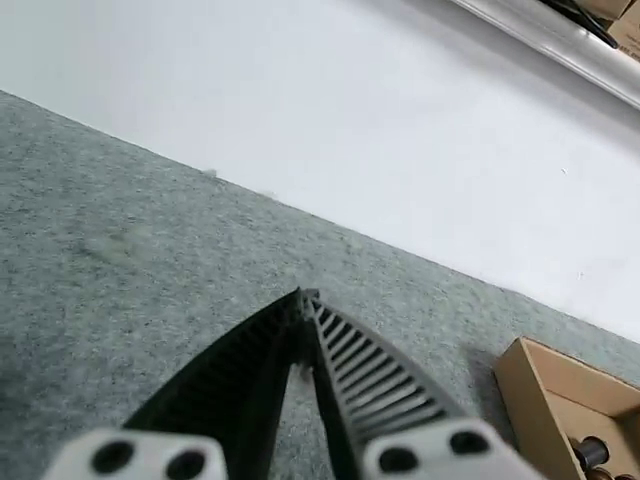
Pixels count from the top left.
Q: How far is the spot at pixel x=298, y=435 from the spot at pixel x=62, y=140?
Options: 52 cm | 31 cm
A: 31 cm
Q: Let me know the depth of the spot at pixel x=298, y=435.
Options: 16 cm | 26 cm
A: 26 cm
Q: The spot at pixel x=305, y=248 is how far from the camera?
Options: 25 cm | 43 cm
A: 43 cm
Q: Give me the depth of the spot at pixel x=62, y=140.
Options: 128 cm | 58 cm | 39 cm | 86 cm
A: 39 cm
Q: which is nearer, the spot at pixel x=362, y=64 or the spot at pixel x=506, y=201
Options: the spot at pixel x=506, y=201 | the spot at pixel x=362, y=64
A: the spot at pixel x=362, y=64
